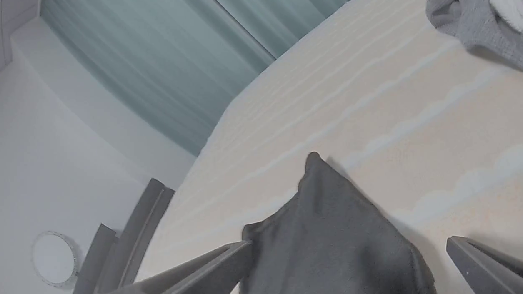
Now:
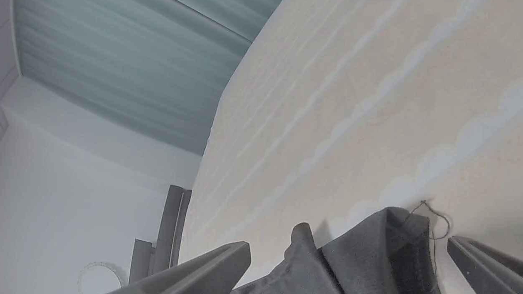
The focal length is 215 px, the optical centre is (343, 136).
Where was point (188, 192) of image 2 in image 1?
[168, 190]
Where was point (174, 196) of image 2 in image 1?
[153, 190]
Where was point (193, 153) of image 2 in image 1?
[185, 150]
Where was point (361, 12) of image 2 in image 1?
[495, 95]
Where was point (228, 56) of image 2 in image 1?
[243, 65]
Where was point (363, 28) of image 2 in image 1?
[510, 132]
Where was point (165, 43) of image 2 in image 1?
[186, 32]
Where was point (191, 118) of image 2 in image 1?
[191, 116]
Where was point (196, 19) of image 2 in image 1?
[225, 18]
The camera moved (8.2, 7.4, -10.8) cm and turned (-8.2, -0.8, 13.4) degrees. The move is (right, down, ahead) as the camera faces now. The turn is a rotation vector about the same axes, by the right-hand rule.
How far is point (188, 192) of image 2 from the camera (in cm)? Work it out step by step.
Same point in image 1: (168, 190)
Lens distortion: too large to triangulate
Depth by eye: about 196.7 cm
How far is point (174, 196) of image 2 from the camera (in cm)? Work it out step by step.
Same point in image 1: (153, 190)
Lens distortion: too large to triangulate
Depth by eye: about 185.2 cm
